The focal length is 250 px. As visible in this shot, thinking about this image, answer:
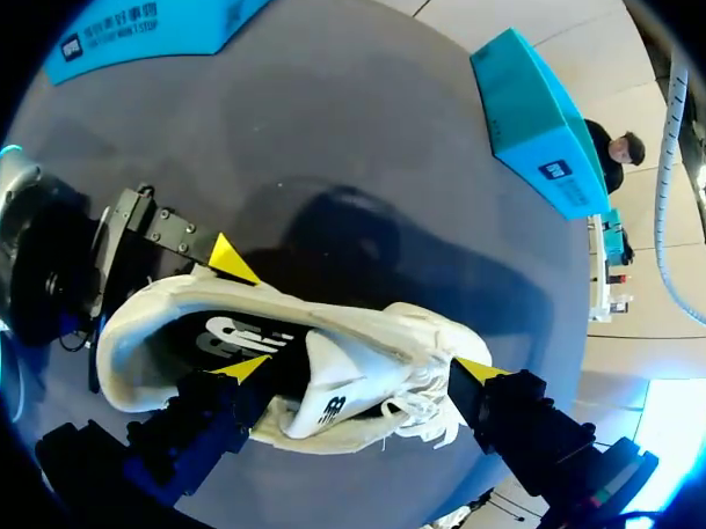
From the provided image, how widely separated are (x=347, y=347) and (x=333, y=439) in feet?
0.16

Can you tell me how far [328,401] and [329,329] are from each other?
0.102 feet

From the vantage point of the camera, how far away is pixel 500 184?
1.017 feet

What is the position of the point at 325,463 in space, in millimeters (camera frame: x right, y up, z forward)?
(-30, -195, 180)

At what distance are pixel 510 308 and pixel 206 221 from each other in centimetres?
38.0

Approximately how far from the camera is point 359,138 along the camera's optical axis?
22.1cm

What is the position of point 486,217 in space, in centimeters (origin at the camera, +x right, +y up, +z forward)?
(17.7, 6.5, 28.7)

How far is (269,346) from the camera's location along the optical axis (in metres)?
0.14

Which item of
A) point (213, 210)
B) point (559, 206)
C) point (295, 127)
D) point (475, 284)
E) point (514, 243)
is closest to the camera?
point (213, 210)

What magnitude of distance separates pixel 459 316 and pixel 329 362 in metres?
0.21

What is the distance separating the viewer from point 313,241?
7.77 inches

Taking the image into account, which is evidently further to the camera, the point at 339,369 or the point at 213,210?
the point at 213,210

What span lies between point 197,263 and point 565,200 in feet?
2.01

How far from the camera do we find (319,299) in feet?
0.64

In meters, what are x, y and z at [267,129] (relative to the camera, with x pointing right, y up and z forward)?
(-0.078, 0.122, 0.186)

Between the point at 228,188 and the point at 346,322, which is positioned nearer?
the point at 346,322

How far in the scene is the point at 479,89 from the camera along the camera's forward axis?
1.086ft

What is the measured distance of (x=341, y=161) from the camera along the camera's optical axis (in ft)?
0.69

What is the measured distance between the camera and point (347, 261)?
0.21 m

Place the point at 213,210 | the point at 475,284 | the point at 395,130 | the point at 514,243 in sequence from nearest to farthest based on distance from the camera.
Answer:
the point at 213,210, the point at 395,130, the point at 475,284, the point at 514,243

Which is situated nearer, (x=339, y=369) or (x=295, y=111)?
(x=339, y=369)

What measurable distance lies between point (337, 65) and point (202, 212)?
227mm

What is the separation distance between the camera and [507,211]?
12.21 inches
